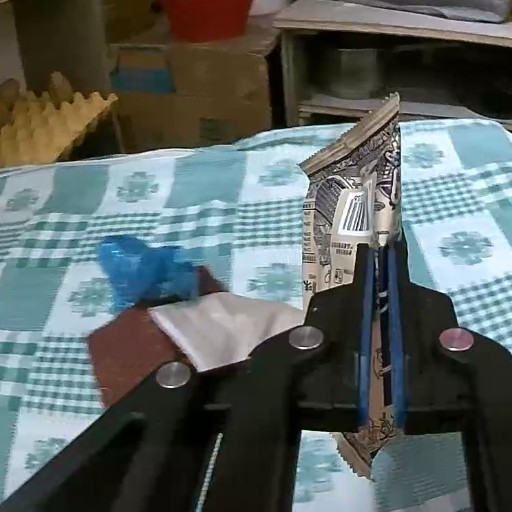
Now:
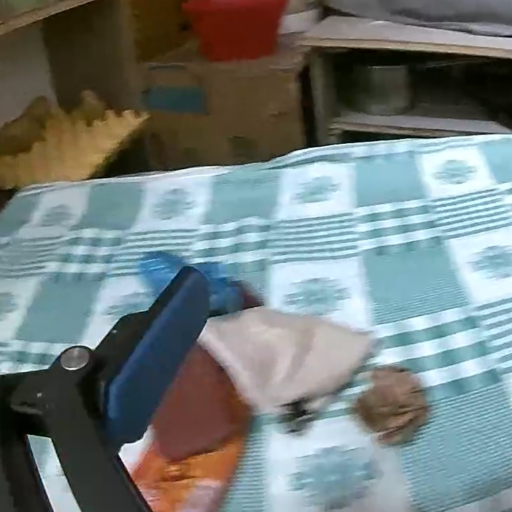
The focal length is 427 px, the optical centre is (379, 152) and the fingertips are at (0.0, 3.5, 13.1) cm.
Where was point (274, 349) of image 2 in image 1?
[234, 335]
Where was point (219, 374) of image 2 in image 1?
[179, 362]
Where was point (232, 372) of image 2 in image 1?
[194, 359]
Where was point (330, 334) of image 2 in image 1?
[292, 320]
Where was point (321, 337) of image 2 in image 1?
[282, 323]
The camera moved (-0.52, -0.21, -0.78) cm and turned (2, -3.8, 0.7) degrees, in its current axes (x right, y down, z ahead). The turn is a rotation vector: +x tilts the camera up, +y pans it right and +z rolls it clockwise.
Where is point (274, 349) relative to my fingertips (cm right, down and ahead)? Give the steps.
In image 1: (234, 335)
Lens distortion: too large to triangulate
Estimated depth ≈ 24.1 cm
Right of the camera ≈ -6.6 cm
Down from the camera ≈ 12.4 cm
Offset = (right, down, depth) − fingertips = (-6.6, 12.4, 24.1) − (0.0, 3.5, 13.1) = (-6.6, 8.9, 11.0) cm
Between the fingers? no
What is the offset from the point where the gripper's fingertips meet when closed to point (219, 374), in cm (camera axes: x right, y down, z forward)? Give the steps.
In image 1: (179, 362)
Lens distortion: too large to triangulate
Estimated depth ≈ 21.6 cm
Right of the camera ≈ -9.6 cm
Down from the camera ≈ 13.3 cm
Offset = (right, down, depth) − fingertips = (-9.6, 13.3, 21.6) − (0.0, 3.5, 13.1) = (-9.6, 9.8, 8.5) cm
Between the fingers? no
